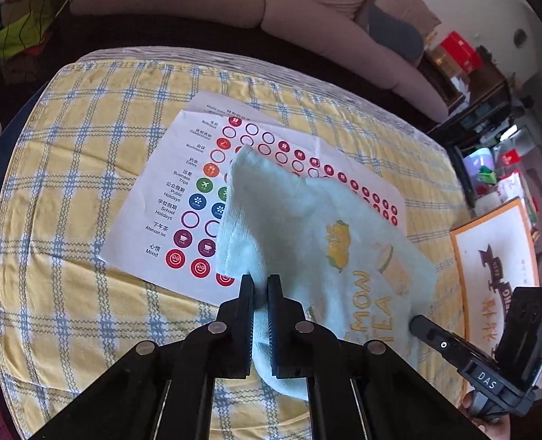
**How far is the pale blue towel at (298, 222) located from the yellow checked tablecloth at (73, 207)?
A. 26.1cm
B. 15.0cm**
B.

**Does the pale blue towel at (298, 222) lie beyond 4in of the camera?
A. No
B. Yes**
B.

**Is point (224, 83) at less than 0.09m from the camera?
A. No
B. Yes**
A.

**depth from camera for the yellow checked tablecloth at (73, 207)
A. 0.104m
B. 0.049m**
A.

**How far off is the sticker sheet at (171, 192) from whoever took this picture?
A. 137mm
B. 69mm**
A.

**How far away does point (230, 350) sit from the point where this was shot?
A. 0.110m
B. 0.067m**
B.

